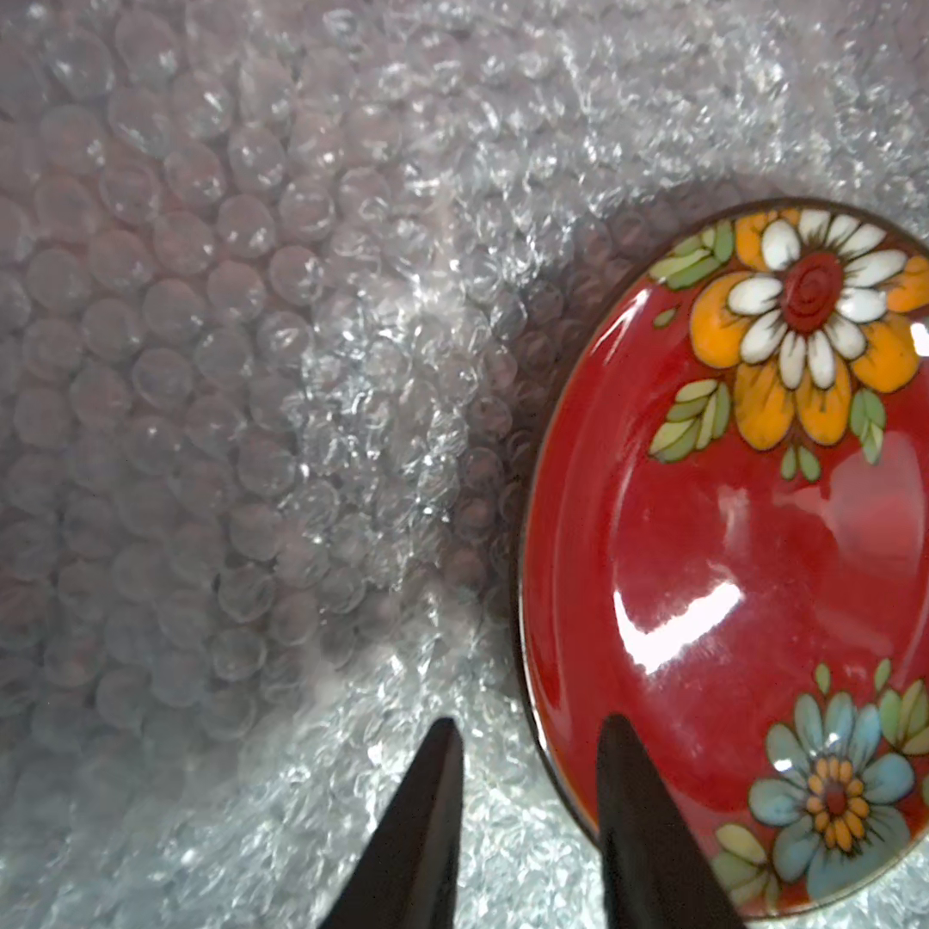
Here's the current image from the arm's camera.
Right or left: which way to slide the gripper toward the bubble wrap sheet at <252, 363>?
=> Left
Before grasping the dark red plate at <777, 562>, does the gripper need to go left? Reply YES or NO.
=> NO
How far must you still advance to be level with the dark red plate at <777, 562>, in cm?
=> Approximately 5.6 centimeters
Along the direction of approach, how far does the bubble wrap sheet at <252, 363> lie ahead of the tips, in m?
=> Approximately 0.047 meters
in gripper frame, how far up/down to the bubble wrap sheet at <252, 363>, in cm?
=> 4.4 centimeters up
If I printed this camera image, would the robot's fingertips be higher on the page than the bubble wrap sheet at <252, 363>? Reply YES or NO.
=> NO
